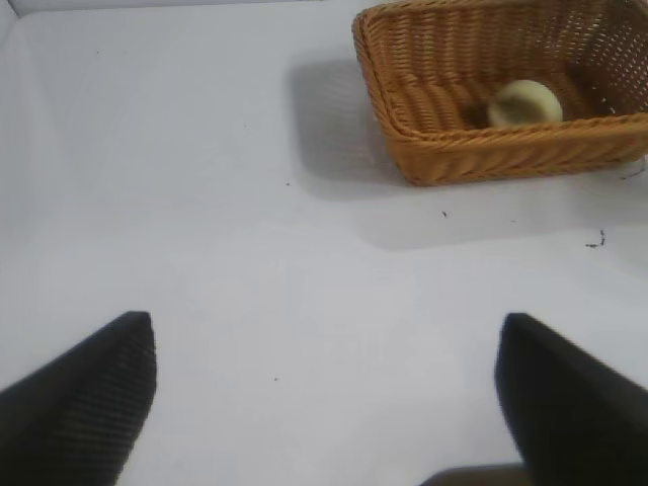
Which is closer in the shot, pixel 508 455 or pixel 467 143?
pixel 508 455

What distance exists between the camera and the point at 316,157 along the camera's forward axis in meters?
0.457

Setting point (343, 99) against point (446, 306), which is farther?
point (343, 99)

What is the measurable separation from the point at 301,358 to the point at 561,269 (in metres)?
0.202

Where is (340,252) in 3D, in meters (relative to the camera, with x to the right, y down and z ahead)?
(0.008, 0.017, 0.395)

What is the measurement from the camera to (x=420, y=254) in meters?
0.393

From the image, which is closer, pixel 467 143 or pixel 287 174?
pixel 467 143

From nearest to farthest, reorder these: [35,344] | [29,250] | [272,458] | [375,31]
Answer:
[272,458] → [35,344] → [29,250] → [375,31]

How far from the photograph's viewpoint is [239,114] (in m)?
0.491

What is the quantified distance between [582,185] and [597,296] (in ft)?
0.346

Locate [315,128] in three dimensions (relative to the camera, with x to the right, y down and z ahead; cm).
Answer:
(-1.4, -9.3, 48.0)

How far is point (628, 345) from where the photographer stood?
35.1 cm

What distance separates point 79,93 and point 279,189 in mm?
236

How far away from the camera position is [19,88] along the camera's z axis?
51.5 centimetres

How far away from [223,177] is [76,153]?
13.5cm

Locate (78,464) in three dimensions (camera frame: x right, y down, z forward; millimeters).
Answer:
(-43, 40, 89)

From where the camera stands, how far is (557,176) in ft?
1.445

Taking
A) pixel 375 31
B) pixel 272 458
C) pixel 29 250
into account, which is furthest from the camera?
pixel 375 31

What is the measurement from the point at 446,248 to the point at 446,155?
2.79 inches

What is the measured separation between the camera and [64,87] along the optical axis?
0.516 metres

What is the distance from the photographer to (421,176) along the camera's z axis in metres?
0.413

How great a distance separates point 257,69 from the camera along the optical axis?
53.2 cm

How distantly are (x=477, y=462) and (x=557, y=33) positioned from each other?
1.286 feet
